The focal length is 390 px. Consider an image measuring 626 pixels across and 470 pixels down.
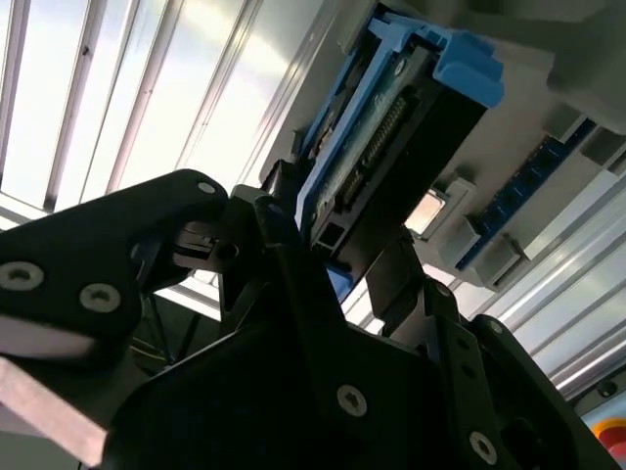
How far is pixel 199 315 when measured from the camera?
135.8 cm

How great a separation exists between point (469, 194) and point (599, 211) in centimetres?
11.3

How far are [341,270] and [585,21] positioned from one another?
0.103 metres

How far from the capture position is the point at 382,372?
0.267 ft

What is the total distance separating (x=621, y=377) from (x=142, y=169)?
463 millimetres

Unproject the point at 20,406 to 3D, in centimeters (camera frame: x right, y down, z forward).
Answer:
(-4.7, 2.8, 6.3)

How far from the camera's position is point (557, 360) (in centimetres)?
37.6

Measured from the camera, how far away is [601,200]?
11.19 inches

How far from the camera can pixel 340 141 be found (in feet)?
0.444

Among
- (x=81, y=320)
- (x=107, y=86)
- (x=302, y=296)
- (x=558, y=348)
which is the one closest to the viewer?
(x=81, y=320)

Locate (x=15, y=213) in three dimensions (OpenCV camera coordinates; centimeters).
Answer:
(-23.6, -1.5, 30.6)

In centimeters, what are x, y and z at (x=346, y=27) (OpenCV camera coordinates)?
(2.0, -11.4, 21.4)

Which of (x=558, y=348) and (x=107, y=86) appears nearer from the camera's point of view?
(x=107, y=86)

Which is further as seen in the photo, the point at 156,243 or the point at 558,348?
the point at 558,348

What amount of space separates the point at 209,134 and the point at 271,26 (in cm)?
8.1

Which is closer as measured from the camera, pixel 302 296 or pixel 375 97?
pixel 302 296

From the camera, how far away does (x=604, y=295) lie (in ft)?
1.088

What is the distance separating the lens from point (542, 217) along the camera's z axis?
286 millimetres

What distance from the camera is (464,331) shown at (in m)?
0.098

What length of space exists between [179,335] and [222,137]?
46.18 inches

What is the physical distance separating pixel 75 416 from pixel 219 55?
230 mm

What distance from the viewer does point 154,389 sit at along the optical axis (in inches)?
2.35

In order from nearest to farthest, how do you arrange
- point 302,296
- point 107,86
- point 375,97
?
1. point 302,296
2. point 375,97
3. point 107,86
